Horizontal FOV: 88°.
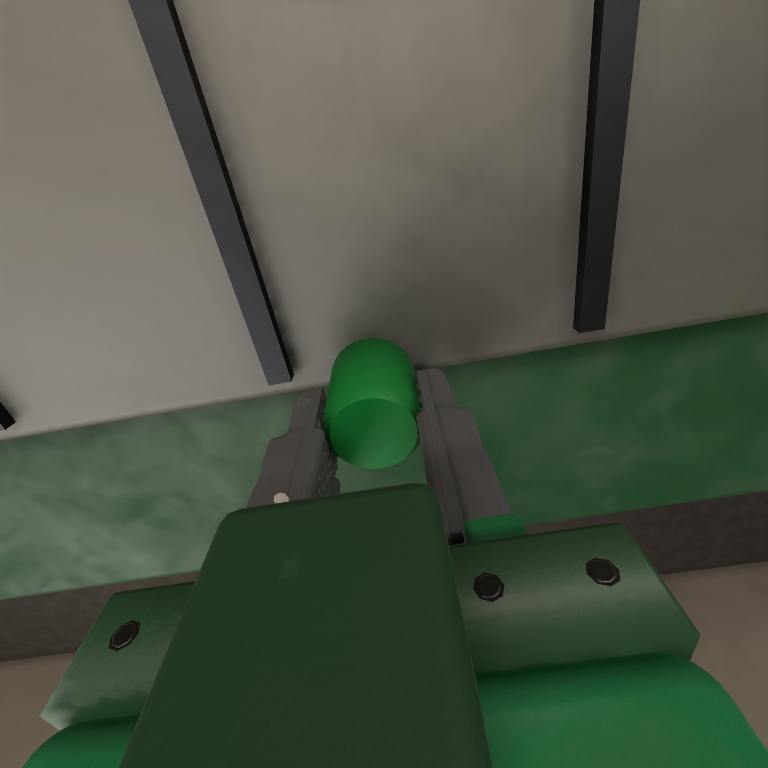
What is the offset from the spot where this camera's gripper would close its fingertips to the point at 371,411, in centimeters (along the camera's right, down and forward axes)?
(-0.1, -0.1, -2.8)

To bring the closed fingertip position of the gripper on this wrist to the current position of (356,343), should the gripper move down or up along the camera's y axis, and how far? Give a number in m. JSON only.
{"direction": "up", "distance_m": 0.026}

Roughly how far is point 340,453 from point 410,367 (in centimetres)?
4.4

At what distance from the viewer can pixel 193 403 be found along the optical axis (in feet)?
0.583

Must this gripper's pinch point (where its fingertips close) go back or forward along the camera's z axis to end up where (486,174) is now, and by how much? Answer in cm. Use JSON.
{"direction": "back", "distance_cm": 2.1}

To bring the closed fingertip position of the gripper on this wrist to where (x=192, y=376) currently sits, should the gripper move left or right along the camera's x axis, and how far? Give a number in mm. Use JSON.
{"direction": "left", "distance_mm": 79}

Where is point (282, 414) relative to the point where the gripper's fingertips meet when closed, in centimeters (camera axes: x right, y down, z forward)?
(-5.5, 0.8, 6.9)

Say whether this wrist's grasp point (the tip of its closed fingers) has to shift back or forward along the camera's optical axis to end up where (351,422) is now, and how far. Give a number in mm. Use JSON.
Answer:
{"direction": "back", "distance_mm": 26}

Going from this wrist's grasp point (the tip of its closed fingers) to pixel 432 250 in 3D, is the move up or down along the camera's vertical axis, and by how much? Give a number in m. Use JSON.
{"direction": "up", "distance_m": 0.060}

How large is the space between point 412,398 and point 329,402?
1.11 inches

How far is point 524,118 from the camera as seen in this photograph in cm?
12.9

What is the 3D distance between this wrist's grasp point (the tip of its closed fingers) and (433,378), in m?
0.029

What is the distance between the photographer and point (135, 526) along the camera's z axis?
267 millimetres

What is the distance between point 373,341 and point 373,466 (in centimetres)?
5.0

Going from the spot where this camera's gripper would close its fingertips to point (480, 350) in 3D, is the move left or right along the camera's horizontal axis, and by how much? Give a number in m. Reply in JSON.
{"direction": "right", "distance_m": 0.045}

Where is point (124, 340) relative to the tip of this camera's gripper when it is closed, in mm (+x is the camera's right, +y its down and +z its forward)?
(-103, -28, 4)

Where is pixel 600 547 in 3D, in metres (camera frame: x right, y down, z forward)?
(0.036, 0.027, 0.065)

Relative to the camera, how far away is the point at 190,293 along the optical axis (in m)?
0.154

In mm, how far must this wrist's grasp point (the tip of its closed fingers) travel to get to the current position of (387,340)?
29

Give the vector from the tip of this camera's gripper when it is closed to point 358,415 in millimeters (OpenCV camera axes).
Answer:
(-5, 1, -27)
